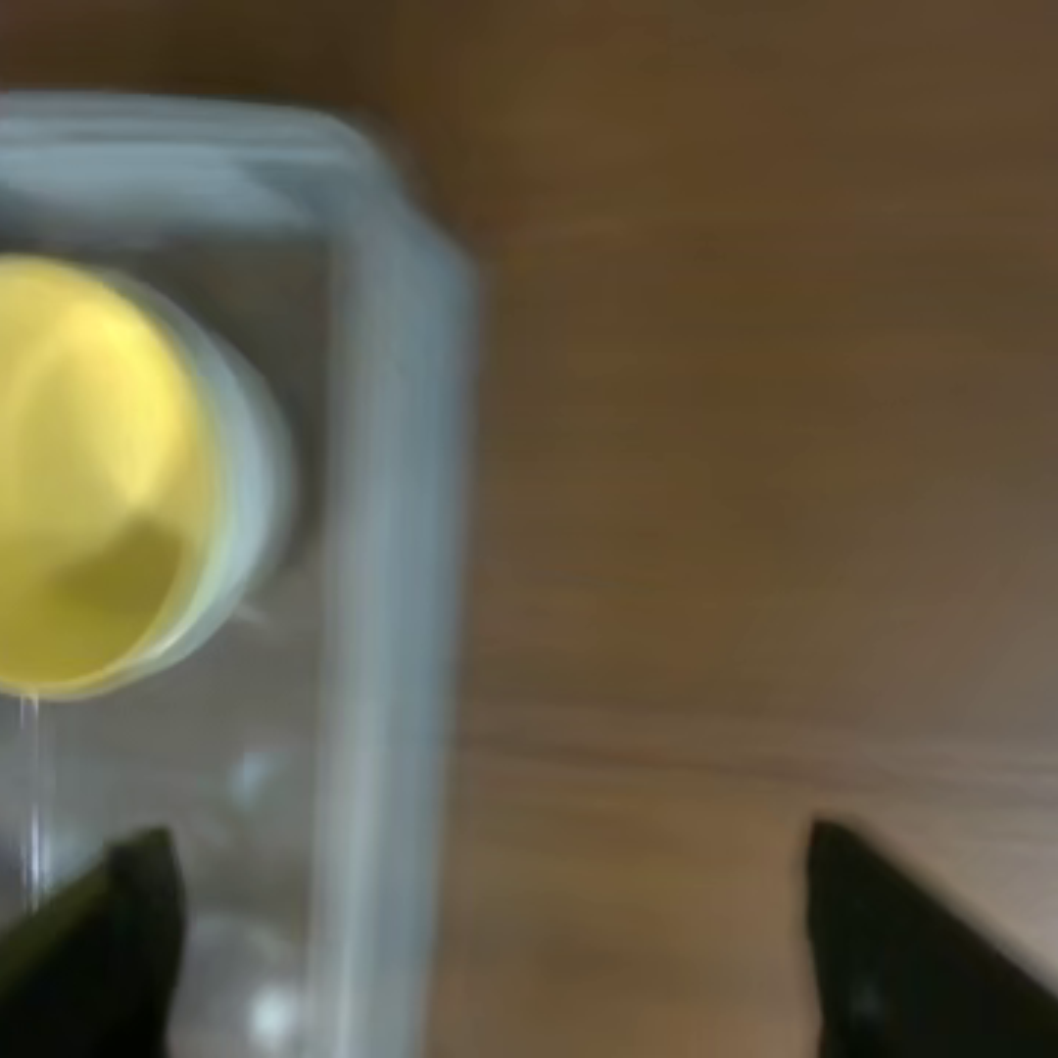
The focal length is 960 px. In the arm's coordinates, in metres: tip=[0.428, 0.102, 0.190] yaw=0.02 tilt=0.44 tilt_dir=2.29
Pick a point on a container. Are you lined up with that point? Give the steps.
Container: pixel (265, 747)
Where the gripper would land: (667, 584)
Offset right in the picture ≈ -0.135 m
Offset up in the picture ≈ -0.065 m
Picture right, in the arm's axes = (cos(yaw), sin(yaw)) = (cos(0.02), sin(0.02)) = (1.000, 0.020)
Picture up, in the arm's axes = (-sin(yaw), cos(yaw)) = (-0.020, 1.000)
Move = offset right × picture right + offset up × picture up = -0.135 × (1.000, 0.020) + (-0.065) × (-0.020, 1.000) = (-0.134, -0.068) m
Goal = tip + move = (0.428, 0.102) + (-0.134, -0.068) = (0.294, 0.034) m
Distance to move = √((-0.134)² + (-0.068)²) = 0.150 m
Lined up (within 0.02 m)? 0.150 ≥ 0.02, so no
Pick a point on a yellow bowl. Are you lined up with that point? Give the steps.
Yellow bowl: pixel (39, 483)
Where the gripper would land: (667, 584)
Offset right in the picture ≈ -0.182 m
Offset up in the picture ≈ 0.029 m
Picture right, in the arm's axes = (cos(yaw), sin(yaw)) = (cos(0.02), sin(0.02)) = (1.000, 0.020)
Picture up, in the arm's axes = (-sin(yaw), cos(yaw)) = (-0.020, 1.000)
Move = offset right × picture right + offset up × picture up = -0.182 × (1.000, 0.020) + 0.029 × (-0.020, 1.000) = (-0.183, 0.025) m
Goal = tip + move = (0.428, 0.102) + (-0.183, 0.025) = (0.245, 0.127) m
Distance to move = √((-0.183)² + 0.025²) = 0.185 m
Lined up (within 0.02 m)? 0.185 ≥ 0.02, so no
